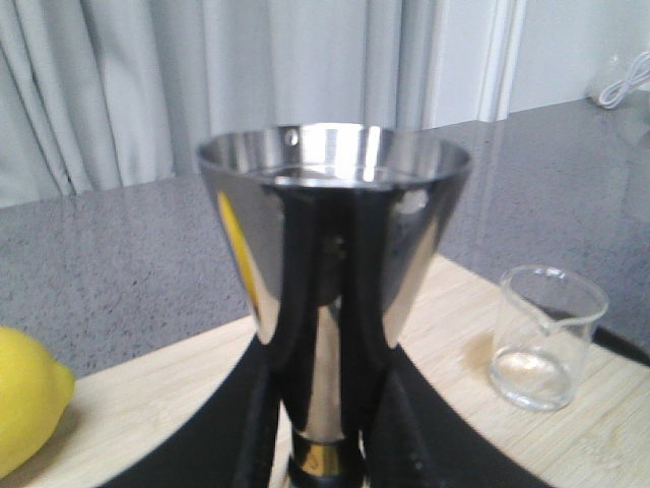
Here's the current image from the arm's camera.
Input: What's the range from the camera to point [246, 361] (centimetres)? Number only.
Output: 9.5
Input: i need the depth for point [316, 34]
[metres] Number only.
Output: 0.655
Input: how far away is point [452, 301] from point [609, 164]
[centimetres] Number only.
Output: 46.4
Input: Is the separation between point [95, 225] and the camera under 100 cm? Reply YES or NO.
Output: YES.
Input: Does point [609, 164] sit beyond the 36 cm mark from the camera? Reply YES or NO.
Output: YES.
